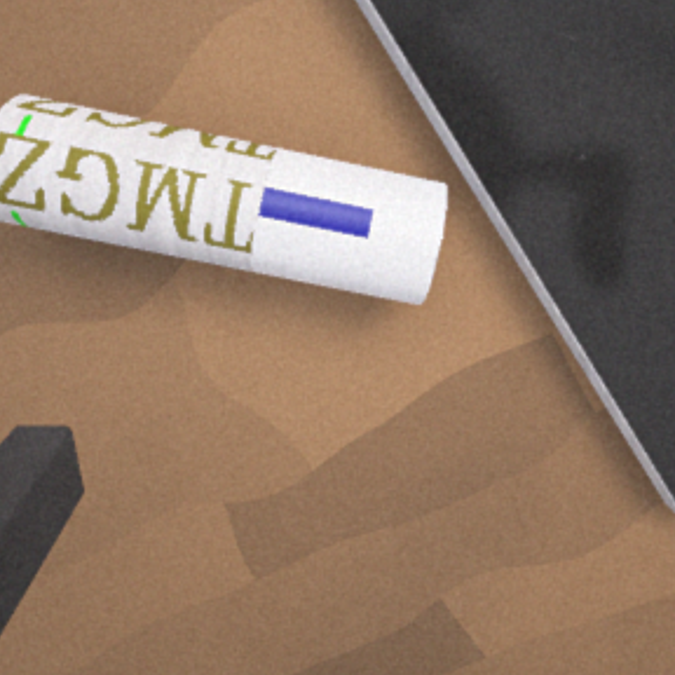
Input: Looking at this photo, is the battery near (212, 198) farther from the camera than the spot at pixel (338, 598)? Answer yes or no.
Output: no
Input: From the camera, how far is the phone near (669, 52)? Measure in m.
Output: about 0.101 metres
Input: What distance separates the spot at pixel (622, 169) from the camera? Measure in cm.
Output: about 11.0 centimetres
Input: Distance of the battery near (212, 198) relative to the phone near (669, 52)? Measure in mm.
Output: about 74 millimetres
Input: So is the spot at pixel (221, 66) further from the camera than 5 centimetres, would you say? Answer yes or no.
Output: yes
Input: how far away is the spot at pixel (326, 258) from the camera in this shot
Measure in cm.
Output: about 11.0 centimetres
